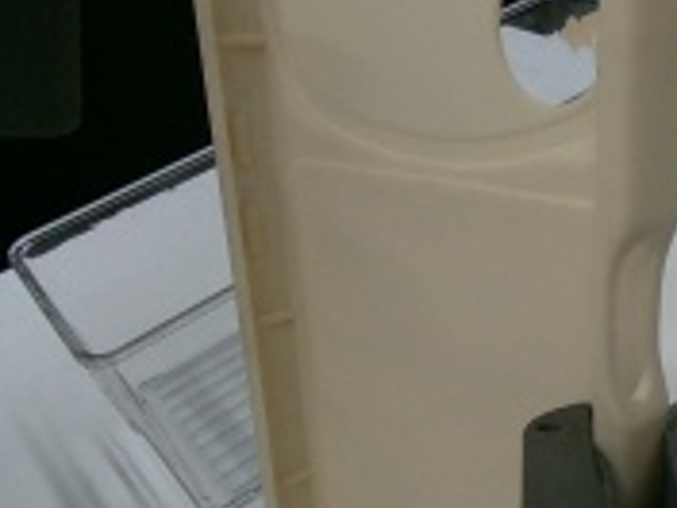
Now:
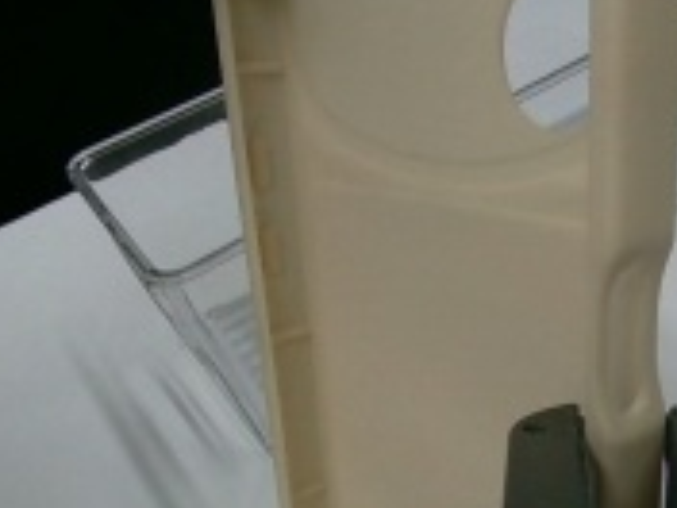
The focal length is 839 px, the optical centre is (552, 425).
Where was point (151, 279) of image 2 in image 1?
[86, 360]
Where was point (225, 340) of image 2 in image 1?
[162, 409]
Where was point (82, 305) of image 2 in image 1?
[28, 374]
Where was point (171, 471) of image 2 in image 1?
out of view
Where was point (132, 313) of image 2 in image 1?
[76, 381]
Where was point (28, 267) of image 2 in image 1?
out of view
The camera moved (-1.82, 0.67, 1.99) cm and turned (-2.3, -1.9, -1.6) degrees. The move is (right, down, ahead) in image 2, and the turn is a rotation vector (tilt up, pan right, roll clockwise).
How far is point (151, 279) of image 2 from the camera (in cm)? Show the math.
In image 1: (86, 360)
Lens distortion: small
Without the rotation = (86, 360) rotated by (2.3, 1.9, 1.6) degrees = (122, 315)
Shift in y = 315 - 279 = 36 px
Pixels from centre = 315 - 425 = -110 px
Depth = (focal length * move down - pixels from centre * move ahead) / shift = (839 * 0.67 - (-110) * 1.99) / 36 = (562.13 - (-218.9)) / 36 = 781.03 / 36 = 21.7 cm
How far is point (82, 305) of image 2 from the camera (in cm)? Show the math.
In image 1: (28, 374)
Lens distortion: small
Without the rotation = (28, 374) rotated by (2.3, 1.9, 1.6) degrees = (66, 327)
Shift in y = 327 - 305 = 22 px
Pixels from centre = 327 - 425 = -98 px
Depth = (focal length * move down - pixels from centre * move ahead) / shift = (839 * 0.67 - (-98) * 1.99) / 22 = (562.13 - (-195.02)) / 22 = 757.15 / 22 = 34.4 cm
